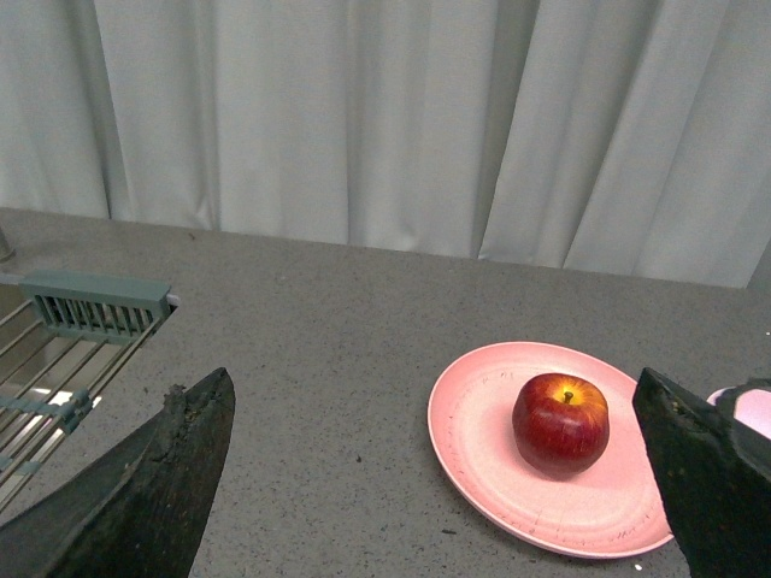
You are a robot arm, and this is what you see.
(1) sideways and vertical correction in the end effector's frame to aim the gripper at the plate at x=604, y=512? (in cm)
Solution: right by 16.5 and down by 27.2
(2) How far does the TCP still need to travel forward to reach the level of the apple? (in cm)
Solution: 18.9
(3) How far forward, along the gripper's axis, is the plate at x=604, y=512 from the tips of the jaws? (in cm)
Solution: 16.3
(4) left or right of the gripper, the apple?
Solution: right
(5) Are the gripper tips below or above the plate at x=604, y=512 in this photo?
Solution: above
